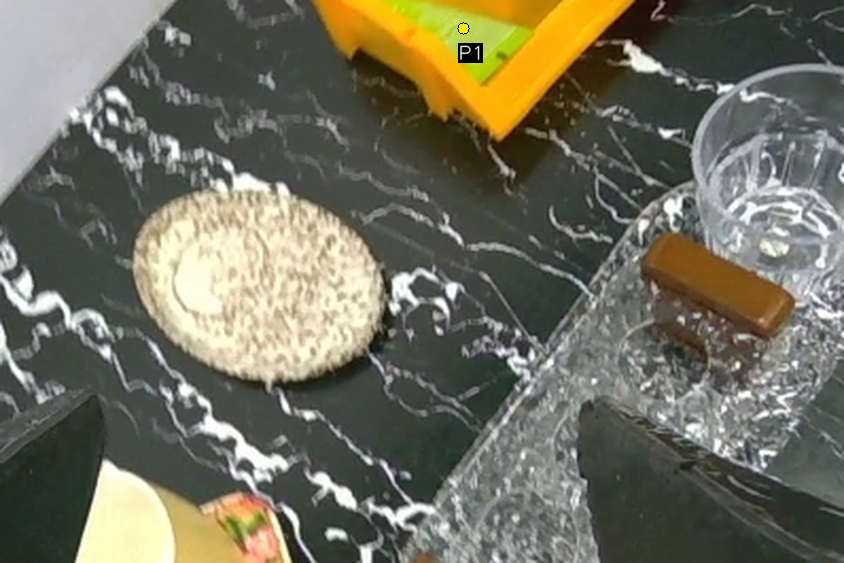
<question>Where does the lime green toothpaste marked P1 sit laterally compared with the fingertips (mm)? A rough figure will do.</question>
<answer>67 millimetres right</answer>
